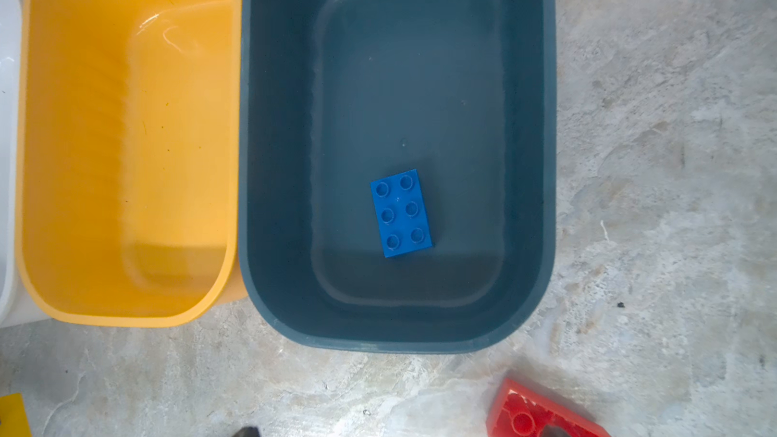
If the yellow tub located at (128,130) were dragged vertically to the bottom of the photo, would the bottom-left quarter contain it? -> yes
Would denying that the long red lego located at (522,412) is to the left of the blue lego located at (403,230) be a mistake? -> no
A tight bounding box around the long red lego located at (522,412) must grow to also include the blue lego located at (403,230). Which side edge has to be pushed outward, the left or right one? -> left
